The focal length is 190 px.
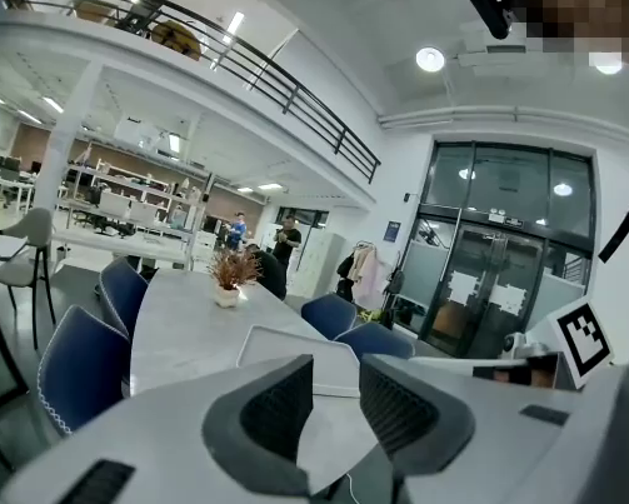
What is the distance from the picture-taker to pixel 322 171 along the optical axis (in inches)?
128.81

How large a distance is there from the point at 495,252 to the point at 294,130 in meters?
3.92

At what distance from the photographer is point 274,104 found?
2.60 m

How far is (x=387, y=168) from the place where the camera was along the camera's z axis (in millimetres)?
4222

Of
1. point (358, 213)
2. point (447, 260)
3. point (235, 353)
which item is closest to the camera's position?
point (235, 353)

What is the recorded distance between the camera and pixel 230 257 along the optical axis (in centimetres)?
78.1

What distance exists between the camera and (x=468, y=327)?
2510 mm

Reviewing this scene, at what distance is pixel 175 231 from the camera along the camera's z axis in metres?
2.22

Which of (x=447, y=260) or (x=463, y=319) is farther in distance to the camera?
(x=447, y=260)

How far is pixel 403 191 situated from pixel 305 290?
3237 millimetres

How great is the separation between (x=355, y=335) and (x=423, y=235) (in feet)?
11.34

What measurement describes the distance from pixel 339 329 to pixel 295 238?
251.1cm

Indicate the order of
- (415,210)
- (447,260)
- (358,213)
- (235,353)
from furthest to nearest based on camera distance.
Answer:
(358,213) → (415,210) → (447,260) → (235,353)

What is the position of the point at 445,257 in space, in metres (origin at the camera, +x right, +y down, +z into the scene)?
(2.494, 0.066, 3.108)

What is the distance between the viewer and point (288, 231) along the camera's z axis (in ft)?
11.17

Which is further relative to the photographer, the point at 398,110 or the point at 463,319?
the point at 398,110

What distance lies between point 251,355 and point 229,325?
19.1cm

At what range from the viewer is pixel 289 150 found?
2794 millimetres

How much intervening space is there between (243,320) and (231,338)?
14.1 cm

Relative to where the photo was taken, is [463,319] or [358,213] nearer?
[463,319]

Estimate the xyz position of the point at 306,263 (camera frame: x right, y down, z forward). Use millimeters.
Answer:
(-195, 285, 4813)

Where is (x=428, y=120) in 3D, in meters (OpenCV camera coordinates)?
(2.441, -3.000, 3.336)

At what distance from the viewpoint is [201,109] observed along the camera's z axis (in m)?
2.00
